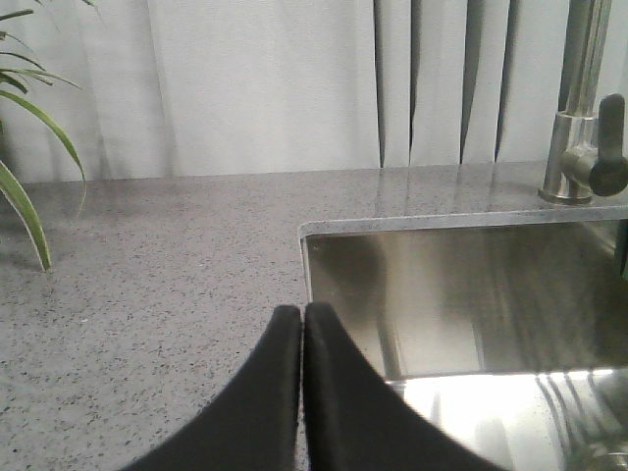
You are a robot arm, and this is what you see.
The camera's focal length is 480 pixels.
When you look at this photo, can you tell me which of the two, the spot at (270, 351) or the spot at (411, 101), is positioned farther away from the camera that took it?
=> The spot at (411, 101), by depth.
From the spot at (206, 112), how far is the spot at (108, 23)?
=> 148 mm
Which is further off, the spot at (137, 362) or the spot at (108, 23)?
=> I'd go with the spot at (108, 23).
Find out if the spot at (617, 301) is farther than 300 mm from the camera
=> yes
Work out how far the spot at (270, 351) is from the spot at (107, 60).
=> 585 mm or so.
What's the distance to the spot at (206, 112) from the camera position?
=> Around 615 mm.
The spot at (107, 60): less than 700 mm from camera?
=> yes
Give me the direct distance from the spot at (617, 301) to the spot at (411, 101).
=> About 331 mm, straight-line.
